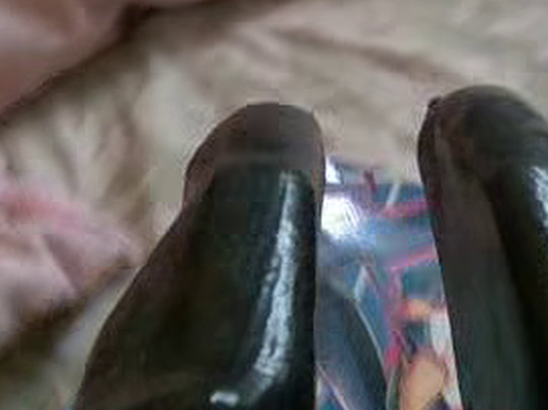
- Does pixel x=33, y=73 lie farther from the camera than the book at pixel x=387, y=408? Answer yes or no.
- yes
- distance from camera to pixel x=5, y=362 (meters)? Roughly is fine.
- Estimated at 0.31 m.
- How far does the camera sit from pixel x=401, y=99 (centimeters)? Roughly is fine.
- It's 43 cm away.
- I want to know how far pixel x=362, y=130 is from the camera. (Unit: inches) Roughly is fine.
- Roughly 16 in.
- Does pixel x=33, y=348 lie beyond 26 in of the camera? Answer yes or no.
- no
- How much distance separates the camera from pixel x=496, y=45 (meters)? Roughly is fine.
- Somewhere near 0.46 m.
